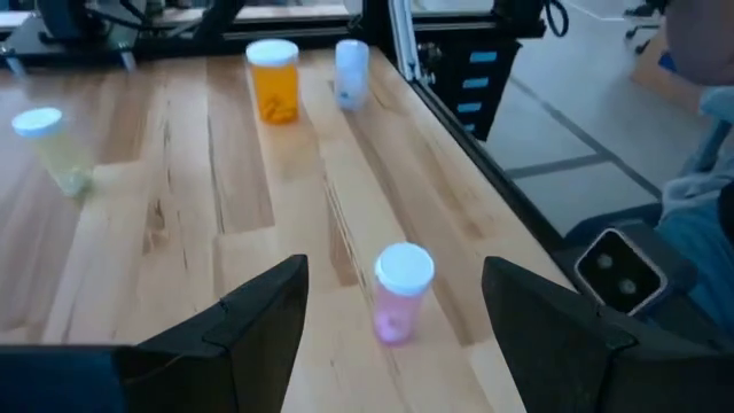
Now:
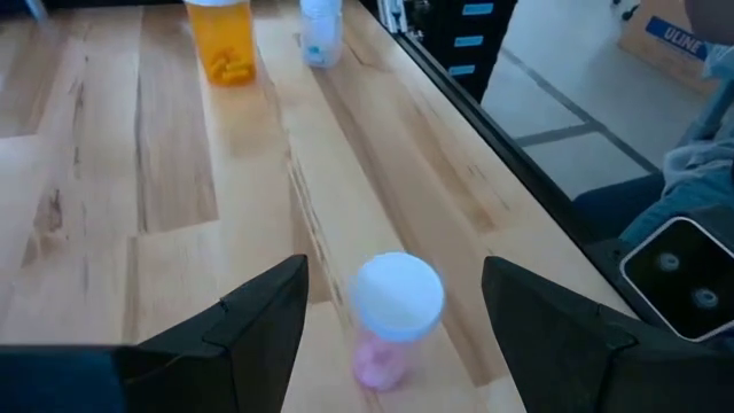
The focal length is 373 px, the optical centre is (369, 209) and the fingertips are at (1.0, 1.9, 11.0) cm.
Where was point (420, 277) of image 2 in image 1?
[419, 258]
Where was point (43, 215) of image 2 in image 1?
[150, 219]
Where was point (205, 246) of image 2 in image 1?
[267, 244]
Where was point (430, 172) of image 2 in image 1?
[434, 194]
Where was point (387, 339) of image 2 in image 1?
[397, 306]
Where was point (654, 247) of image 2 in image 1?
[595, 251]
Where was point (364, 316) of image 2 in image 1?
[380, 291]
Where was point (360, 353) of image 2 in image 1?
[379, 318]
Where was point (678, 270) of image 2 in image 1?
[611, 267]
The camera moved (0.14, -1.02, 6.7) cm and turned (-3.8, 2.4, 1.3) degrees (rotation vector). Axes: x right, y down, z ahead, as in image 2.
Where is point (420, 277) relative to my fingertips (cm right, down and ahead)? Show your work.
In image 1: (419, 258)
Lens distortion: small
Without the rotation = (419, 258) rotated by (3.8, -2.4, -1.3) degrees = (404, 232)
Parallax in y = 232 - 277 = -45 px
Pixels from centre = 232 - 209 = 23 px
Depth = (focal length * move down - pixels from centre * move ahead) / parallax = (373 * (-1.02) - 23 * 6.7) / (-45) = (-380.46 - 154.1) / (-45) = -534.56 / (-45) = 11.9 cm
Right of the camera = (x - centre x) * depth / focal length = (420 - 369) * 11.9 / 373 = 1.6 cm
Down from the camera = (y - centre y) * depth / focal length = (277 - 209) * 11.9 / 373 = 2.2 cm
From the fingertips = (right, down, depth) - fingertips = (1.6, 2.2, 11.9) - (1.0, 1.9, 11.0) = (0.6, 0.3, 0.9) cm
Between the fingers? maybe
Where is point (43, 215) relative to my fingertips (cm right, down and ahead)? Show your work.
In image 1: (150, 219)
Lens distortion: small
Without the rotation = (150, 219) rotated by (3.8, -2.4, -1.3) degrees = (128, 199)
Parallax in x = 128 - 43 = 85 px
Pixels from centre = 128 - 369 = -241 px
Depth = (focal length * move right - pixels from centre * move ahead) / parallax = (373 * 0.14 - (-241) * 6.7) / 85 = (52.22 - (-1614.7)) / 85 = 1666.92 / 85 = 19.6 cm
Right of the camera ~ -17.4 cm
Down from the camera ~ 0.3 cm
From the fingertips = (right, down, depth) - fingertips = (-17.4, 0.3, 19.6) - (1.0, 1.9, 11.0) = (-18.4, -1.6, 8.6) cm
Between the fingers? no
